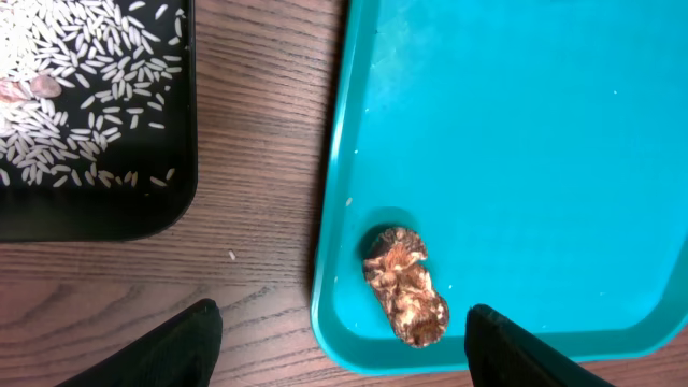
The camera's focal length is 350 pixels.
Pixel column 278, row 41 and pixel column 634, row 176: which one is nearer to the camera?
(A) pixel column 278, row 41
(B) pixel column 634, row 176
(A) pixel column 278, row 41
Report the depth value at pixel column 85, row 305.
(A) 17 cm
(B) 10 cm
(A) 17 cm
Quick one: depth of pixel column 368, row 270?
(A) 11 cm
(B) 19 cm
(C) 31 cm
(B) 19 cm
Who's farther from the camera here, pixel column 187, row 355 or pixel column 274, row 91?
(A) pixel column 187, row 355
(B) pixel column 274, row 91
(B) pixel column 274, row 91
How far into the scene is pixel column 371, row 117, counting from the camera?
(A) 18 cm
(B) 9 cm
(A) 18 cm
Determine the distance from pixel column 278, row 41 to pixel column 274, row 91. Round it.
2 cm.
In three-dimensional space, how far apart are pixel column 85, row 305 and pixel column 371, row 117?
(A) 17 cm
(B) 2 cm
(C) 5 cm
(D) 9 cm
(A) 17 cm
